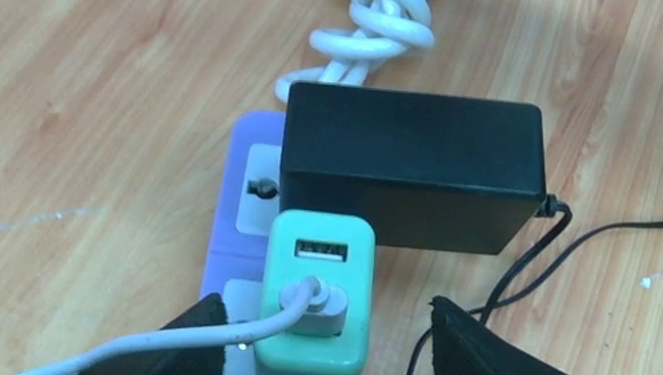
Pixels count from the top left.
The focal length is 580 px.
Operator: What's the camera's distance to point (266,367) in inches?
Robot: 4.9 inches
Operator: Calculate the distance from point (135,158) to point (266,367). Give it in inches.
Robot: 5.2 inches
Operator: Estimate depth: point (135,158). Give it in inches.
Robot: 9.1 inches
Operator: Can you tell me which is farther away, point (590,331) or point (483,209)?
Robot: point (590,331)
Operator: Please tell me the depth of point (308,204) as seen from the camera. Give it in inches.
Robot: 6.2 inches
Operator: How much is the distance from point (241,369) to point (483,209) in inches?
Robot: 3.2 inches
